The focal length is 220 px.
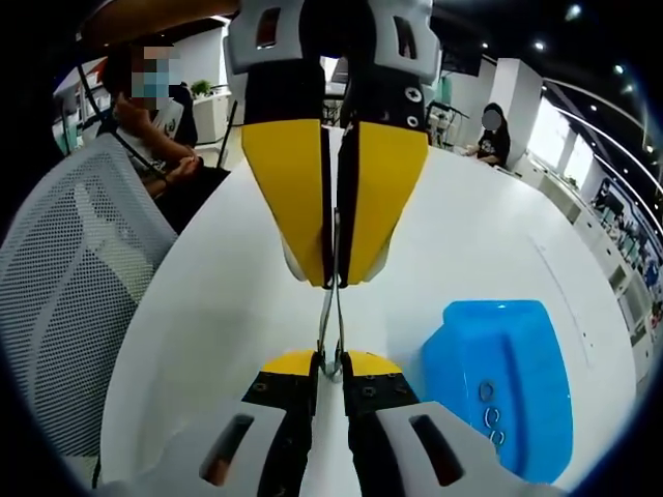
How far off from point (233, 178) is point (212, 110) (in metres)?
3.096

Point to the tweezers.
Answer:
(324, 313)

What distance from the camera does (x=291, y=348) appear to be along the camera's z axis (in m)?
0.144

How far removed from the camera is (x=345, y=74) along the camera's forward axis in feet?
2.284

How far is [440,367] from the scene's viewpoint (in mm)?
116

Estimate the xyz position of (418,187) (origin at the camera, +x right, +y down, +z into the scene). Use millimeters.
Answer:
(146, -113, 352)

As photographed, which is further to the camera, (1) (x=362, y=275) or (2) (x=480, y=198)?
(2) (x=480, y=198)

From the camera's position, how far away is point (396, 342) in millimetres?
155

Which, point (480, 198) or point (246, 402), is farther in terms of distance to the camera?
point (480, 198)

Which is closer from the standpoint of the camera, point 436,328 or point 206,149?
point 436,328

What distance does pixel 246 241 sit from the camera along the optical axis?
0.701 feet

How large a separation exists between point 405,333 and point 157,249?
0.265m

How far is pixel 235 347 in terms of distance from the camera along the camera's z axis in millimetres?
136

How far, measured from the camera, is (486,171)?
1.852 ft

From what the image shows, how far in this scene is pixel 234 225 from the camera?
9.04 inches

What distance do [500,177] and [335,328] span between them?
77.9 centimetres

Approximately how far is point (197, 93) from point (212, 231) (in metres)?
3.918

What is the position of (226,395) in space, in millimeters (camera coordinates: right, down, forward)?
(-72, 95, 110)
